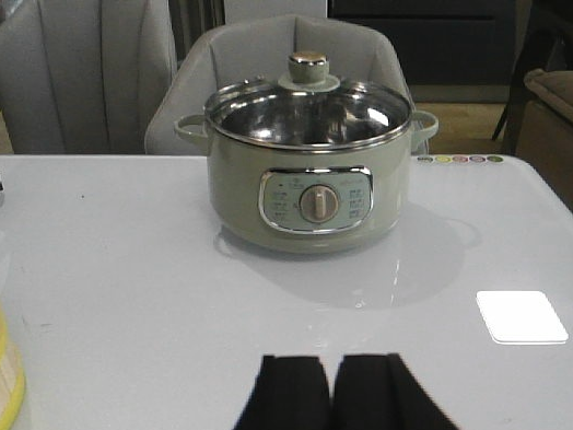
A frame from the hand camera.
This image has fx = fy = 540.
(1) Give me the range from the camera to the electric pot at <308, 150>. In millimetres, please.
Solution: 531 millimetres
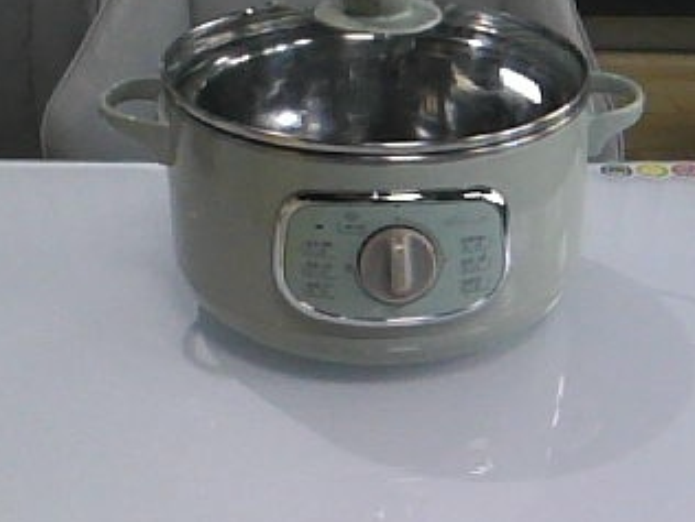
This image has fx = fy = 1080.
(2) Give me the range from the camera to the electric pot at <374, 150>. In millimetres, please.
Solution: 517 millimetres
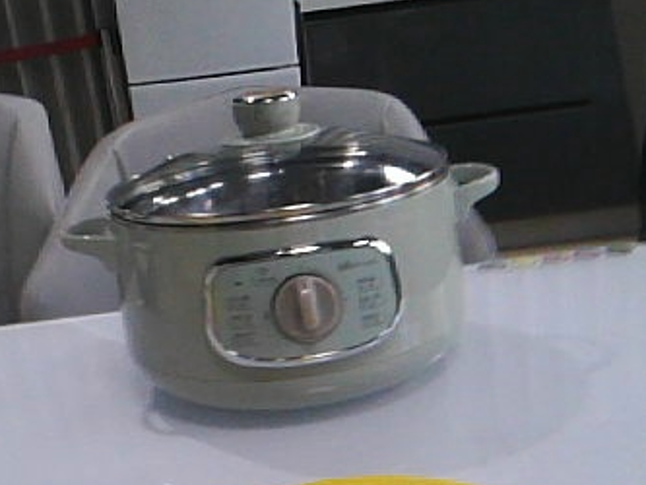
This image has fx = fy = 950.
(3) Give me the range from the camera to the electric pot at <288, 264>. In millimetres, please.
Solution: 564 millimetres
